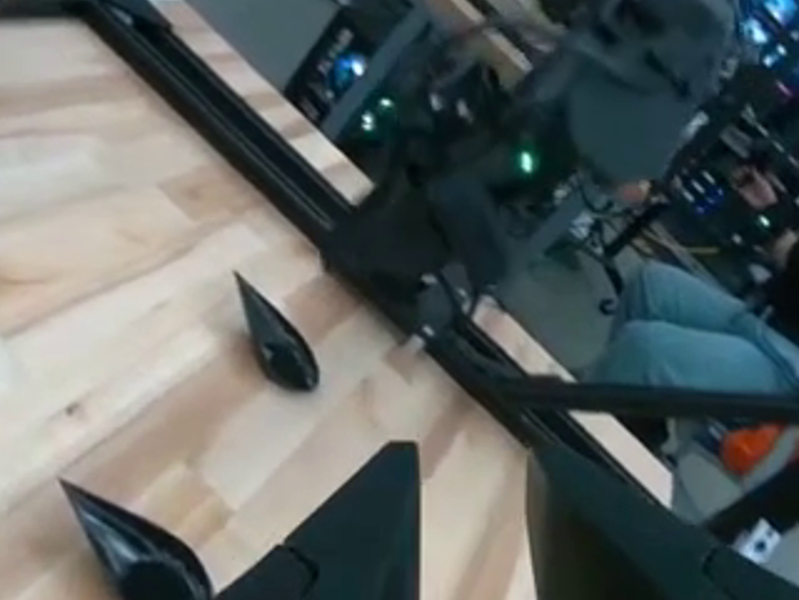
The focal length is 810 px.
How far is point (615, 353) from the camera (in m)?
2.166
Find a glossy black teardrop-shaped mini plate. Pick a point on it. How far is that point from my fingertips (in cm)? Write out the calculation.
Where the fingertips would meet: pixel (479, 485), depth ≈ 11.0 cm
Glossy black teardrop-shaped mini plate: pixel (285, 358), depth ≈ 57.7 cm
Forward = object depth − fingertip depth = 57.7 − 11.0 = 46.7 cm
Right of the fingertips ≈ -9.5 cm
Down from the fingertips ≈ -0.9 cm
Total distance = √(forward² + right² + down²) = √(46.7² + (-9.5)² + (-0.9)²) = 47.7 cm
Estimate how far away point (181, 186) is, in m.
0.658
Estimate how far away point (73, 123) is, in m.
0.623
